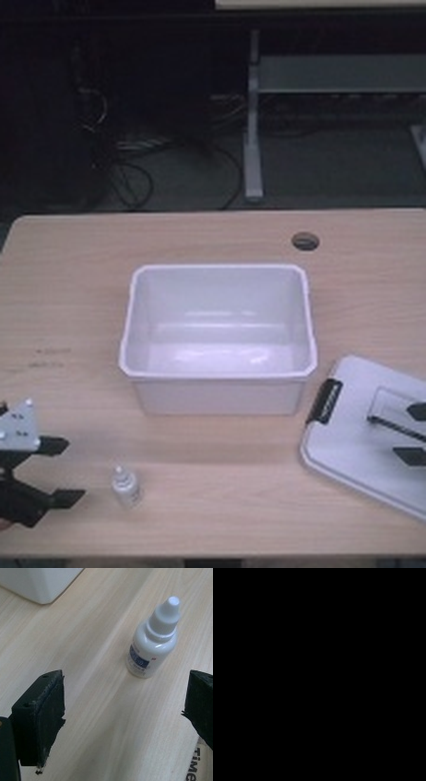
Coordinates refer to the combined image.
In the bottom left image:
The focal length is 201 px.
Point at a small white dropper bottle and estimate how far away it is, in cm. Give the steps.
Pixel: (152, 640)
Edges: (141, 624), (172, 649)
Size in the image = √((172 − 141)² + (649 − 624)²) = 40 px
Physical size ≈ 2.9 cm
Depth = focal length × physical size / size in the image = 201 × 2.9 / 40 = 14.6 cm
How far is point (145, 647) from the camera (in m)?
0.142
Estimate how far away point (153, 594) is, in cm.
22.3
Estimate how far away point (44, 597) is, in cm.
19.3
